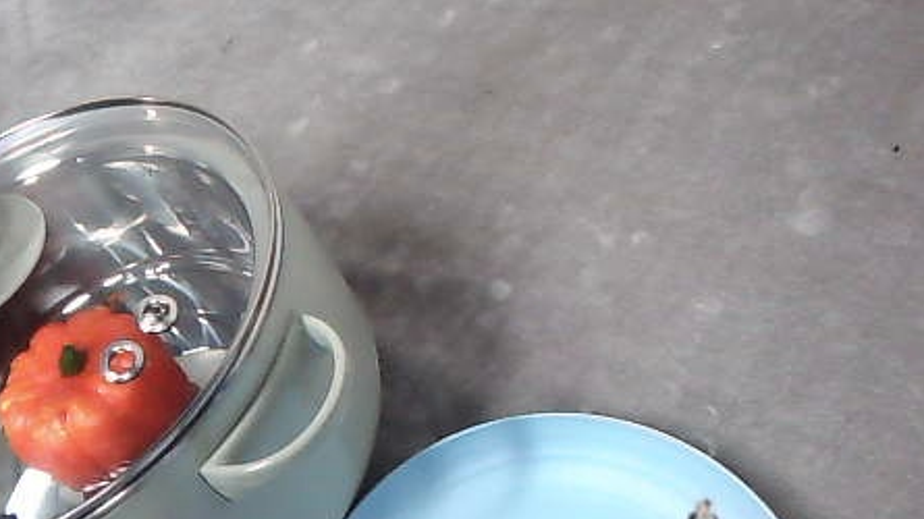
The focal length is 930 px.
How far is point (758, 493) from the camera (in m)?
0.37
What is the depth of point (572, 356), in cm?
44.1
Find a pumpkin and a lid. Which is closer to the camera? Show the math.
Pumpkin: at (96, 389), depth ≈ 39.4 cm
Lid: at (127, 204), depth ≈ 46.3 cm
Depths: 39.4 < 46.3
Answer: pumpkin
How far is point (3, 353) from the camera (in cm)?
49.5
